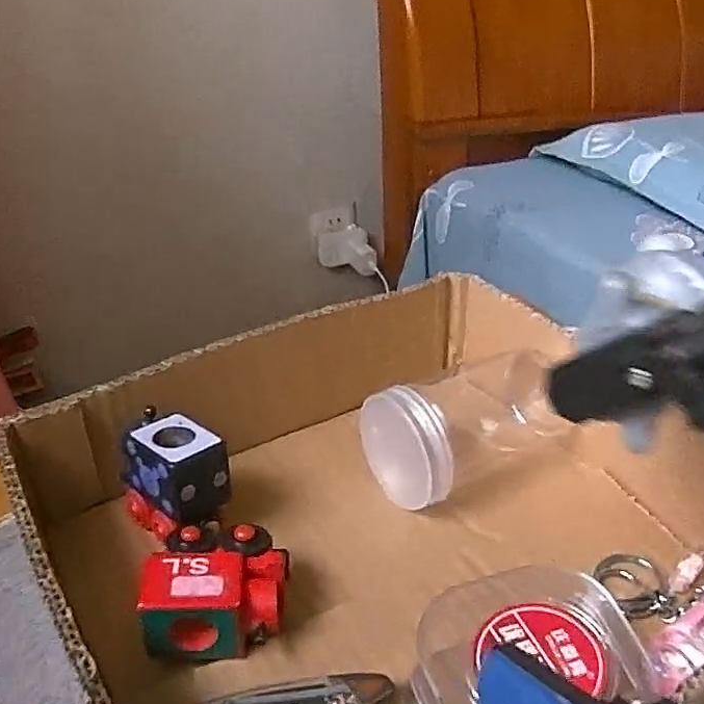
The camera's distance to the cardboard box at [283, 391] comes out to 378 mm.
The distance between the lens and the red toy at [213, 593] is 265 mm.
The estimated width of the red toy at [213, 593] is 50 mm.
